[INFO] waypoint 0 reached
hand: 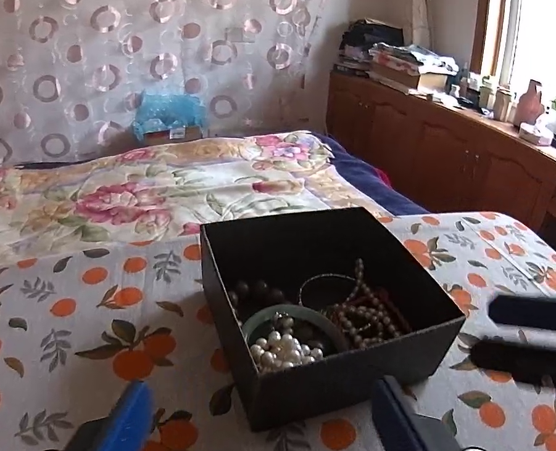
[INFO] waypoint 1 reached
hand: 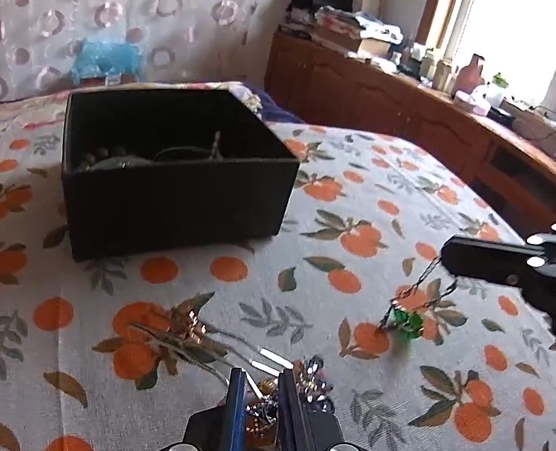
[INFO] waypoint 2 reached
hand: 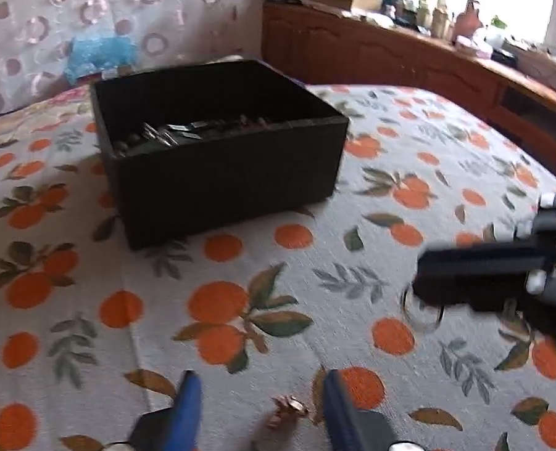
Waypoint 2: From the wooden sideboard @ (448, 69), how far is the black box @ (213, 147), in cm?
139.9 centimeters
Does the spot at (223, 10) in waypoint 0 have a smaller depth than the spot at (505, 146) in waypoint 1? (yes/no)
No
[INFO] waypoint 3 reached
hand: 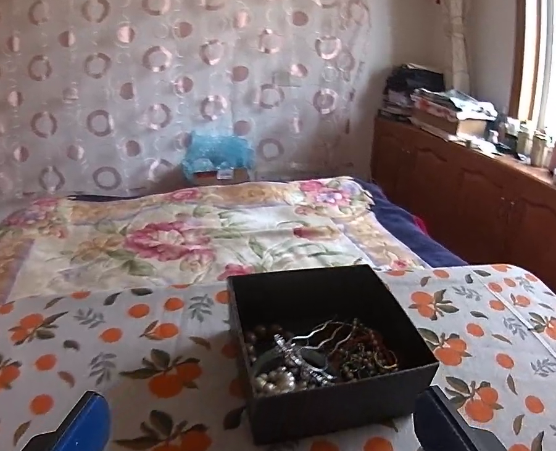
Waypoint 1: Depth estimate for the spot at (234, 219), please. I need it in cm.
21.7 centimeters
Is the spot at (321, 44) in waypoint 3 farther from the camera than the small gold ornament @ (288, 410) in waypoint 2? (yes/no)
Yes
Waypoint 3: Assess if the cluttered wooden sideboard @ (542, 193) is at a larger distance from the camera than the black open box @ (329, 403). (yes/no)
Yes
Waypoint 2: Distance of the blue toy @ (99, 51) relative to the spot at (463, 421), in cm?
211.0 centimeters
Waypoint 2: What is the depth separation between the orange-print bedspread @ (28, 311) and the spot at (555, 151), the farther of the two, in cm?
84.8 centimeters
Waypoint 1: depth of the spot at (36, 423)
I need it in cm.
11.2 centimeters
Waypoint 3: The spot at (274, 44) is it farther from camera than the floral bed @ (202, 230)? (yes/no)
Yes
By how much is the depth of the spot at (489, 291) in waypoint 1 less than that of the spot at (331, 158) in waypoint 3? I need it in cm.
202.9 centimeters
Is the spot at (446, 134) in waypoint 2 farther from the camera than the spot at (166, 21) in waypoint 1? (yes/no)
No
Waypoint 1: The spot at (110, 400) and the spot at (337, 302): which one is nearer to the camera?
The spot at (110, 400)
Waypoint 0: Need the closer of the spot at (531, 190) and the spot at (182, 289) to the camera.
The spot at (182, 289)
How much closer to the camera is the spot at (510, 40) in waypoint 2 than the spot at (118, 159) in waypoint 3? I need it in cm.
64.3 centimeters
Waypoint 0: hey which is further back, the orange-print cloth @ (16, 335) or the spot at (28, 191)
The spot at (28, 191)
